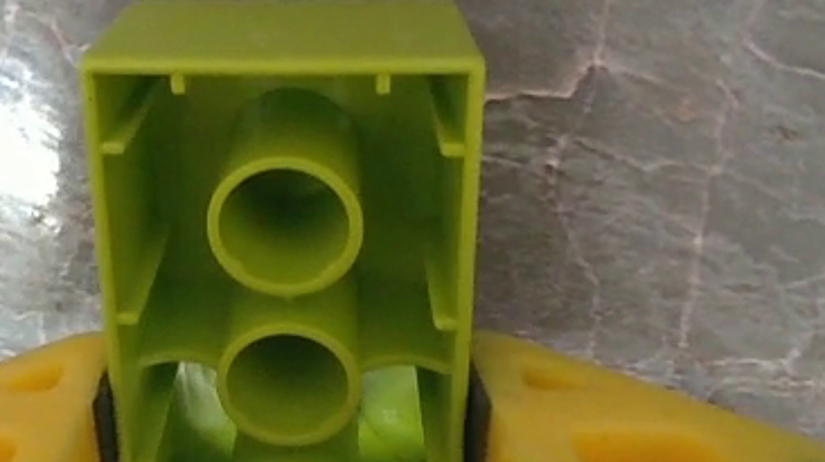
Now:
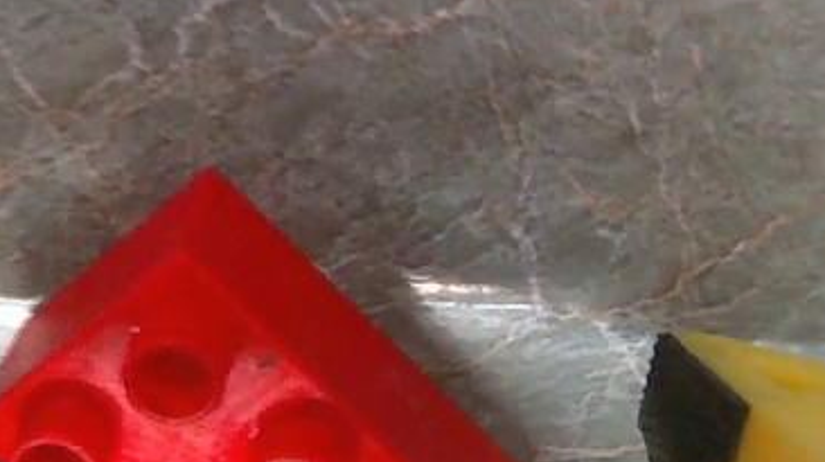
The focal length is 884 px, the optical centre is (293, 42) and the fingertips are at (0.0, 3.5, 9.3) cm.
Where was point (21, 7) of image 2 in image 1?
[739, 271]
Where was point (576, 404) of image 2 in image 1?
out of view
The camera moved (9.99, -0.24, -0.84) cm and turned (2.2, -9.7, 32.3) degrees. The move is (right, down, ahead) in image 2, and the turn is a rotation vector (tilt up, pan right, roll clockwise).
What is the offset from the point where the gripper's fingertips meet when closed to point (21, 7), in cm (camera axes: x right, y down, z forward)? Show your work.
Match in image 1: (739, 271)
Lens distortion: small
With the camera's turn undone = (739, 271) rotated by (-2.2, 9.7, -32.3) degrees = (1016, -19)
Disparity in x = 1016 - 21 = 995 px
Pixels from centre = 1016 - 293 = 723 px
Depth = (focal length * move right - pixels from centre * move ahead) / disparity = (884 * 9.99 - 723 * (-0.84)) / 995 = (8831.16 - (-607.32)) / 995 = 9438.48 / 995 = 9.5 cm
Right of the camera = (x - centre x) * depth / focal length = (21 - 293) * 9.5 / 884 = -2.9 cm
Down from the camera = (y - centre y) * depth / focal length = (7 - 42) * 9.5 / 884 = -0.4 cm
From the fingertips = (right, down, depth) - fingertips = (-2.9, -0.4, 9.5) - (0.0, 3.5, 9.3) = (-2.9, -3.9, 0.2) cm
Would closing now pinch that exact spot? no
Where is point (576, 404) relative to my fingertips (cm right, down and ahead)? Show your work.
Match in image 1: out of view, so can't triangulate
Depth by eye: about 10.5 cm
Right of the camera = (x - centre x) * depth / focal length = (576 - 293) * 10.5 / 884 = 3.4 cm
Down from the camera = (y - centre y) * depth / focal length = (404 - 42) * 10.5 / 884 = 4.3 cm
From the fingertips = (right, down, depth) - fingertips = (3.4, 4.3, 10.5) - (0.0, 3.5, 9.3) = (3.4, 0.8, 1.2) cm
Would closing now pinch that exact spot? maybe
